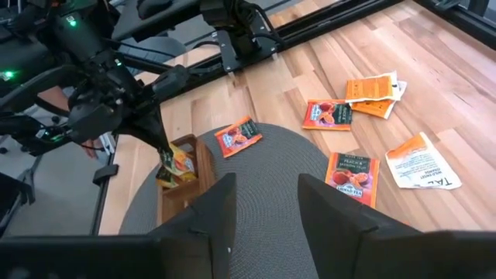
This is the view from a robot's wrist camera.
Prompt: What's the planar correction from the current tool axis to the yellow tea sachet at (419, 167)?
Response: It's 0.213 m right and 0.087 m down.

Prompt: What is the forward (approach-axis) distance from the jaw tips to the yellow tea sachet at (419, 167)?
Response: Close to 0.191 m.

